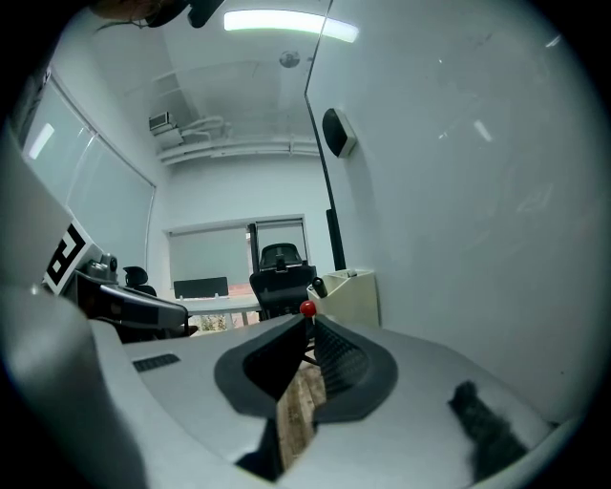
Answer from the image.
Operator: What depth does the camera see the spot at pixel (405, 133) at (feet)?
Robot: 0.4 ft
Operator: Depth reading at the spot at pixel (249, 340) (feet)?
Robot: 0.2 ft
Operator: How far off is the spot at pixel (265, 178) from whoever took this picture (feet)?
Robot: 6.8 ft
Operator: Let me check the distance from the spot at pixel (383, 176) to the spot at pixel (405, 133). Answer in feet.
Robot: 0.2 ft
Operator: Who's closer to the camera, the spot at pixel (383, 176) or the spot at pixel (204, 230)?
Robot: the spot at pixel (383, 176)
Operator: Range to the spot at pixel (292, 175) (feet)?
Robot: 7.2 ft
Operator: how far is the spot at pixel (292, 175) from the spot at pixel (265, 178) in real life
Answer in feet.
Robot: 1.4 ft
